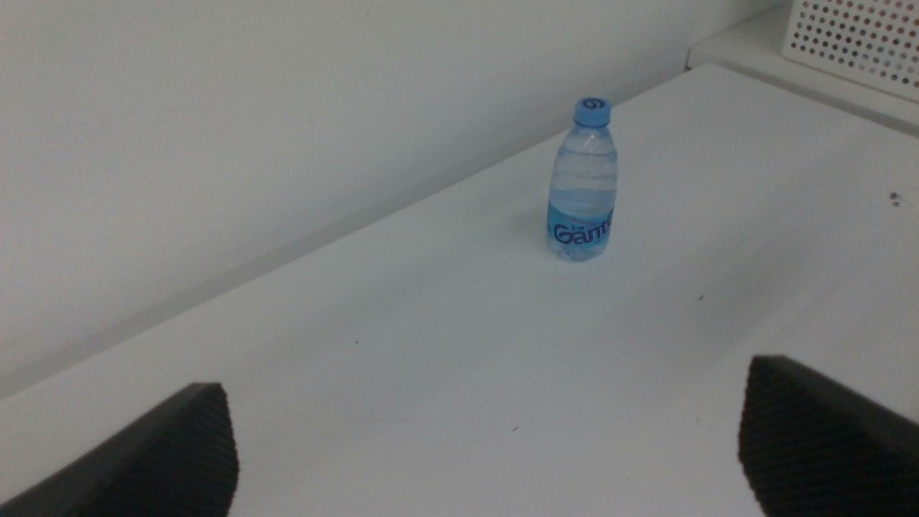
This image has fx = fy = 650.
The physical width of the bottle located at [583, 187] comes out to 6.1 centimeters.
The distance of the white perforated panel located at [855, 35] from the bottle located at [583, 187] is about 56.2 centimeters.
The true length of the bottle located at [583, 187], not its pixel size, is 15.7 centimeters.
